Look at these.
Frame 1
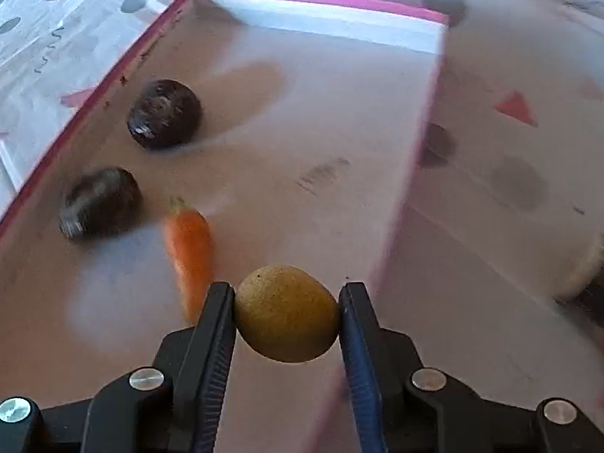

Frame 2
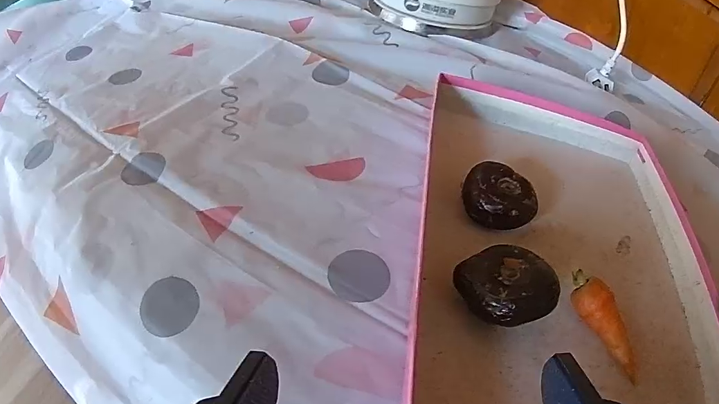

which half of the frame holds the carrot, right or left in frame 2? right
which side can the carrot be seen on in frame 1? left
